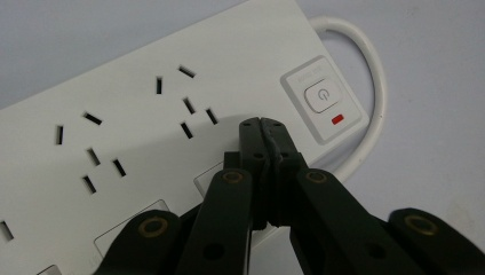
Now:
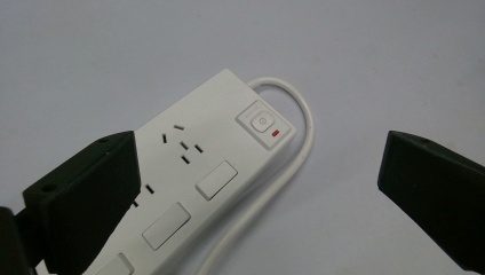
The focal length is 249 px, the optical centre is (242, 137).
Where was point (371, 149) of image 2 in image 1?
[450, 167]
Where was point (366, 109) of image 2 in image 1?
[462, 106]
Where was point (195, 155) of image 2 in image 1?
[203, 126]
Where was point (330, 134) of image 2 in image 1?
[402, 132]
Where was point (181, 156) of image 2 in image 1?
[181, 123]
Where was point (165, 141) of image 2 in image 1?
[159, 91]
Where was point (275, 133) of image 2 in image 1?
[336, 119]
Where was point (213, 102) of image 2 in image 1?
[251, 41]
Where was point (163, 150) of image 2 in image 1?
[153, 106]
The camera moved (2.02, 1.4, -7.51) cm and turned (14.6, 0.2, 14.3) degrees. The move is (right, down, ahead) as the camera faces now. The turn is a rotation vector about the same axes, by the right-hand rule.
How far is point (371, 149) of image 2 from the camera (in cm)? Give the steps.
In image 1: (450, 167)
Lens distortion: small
Corrected for the turn = (450, 167) rotated by (-14.6, -0.2, -14.3) degrees = (465, 178)
Disparity in x = 465 - 371 = 94 px
Pixels from centre = 465 - 242 = 223 px
Depth = (focal length × move right - pixels from centre × move ahead) / disparity = (249 × 2.02 - 223 × (-7.51)) / 94 = (502.98 - (-1674.73)) / 94 = 2177.71 / 94 = 23.2 cm
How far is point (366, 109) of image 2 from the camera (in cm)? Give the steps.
In image 1: (462, 106)
Lens distortion: small
Corrected for the turn = (462, 106) rotated by (-14.6, -0.2, -14.3) degrees = (448, 117)
Disparity in x = 448 - 366 = 82 px
Pixels from centre = 448 - 242 = 206 px
Depth = (focal length × move right - pixels from centre × move ahead) / disparity = (249 × 2.02 - 206 × (-7.51)) / 82 = (502.98 - (-1547.06)) / 82 = 2050.04 / 82 = 25.0 cm
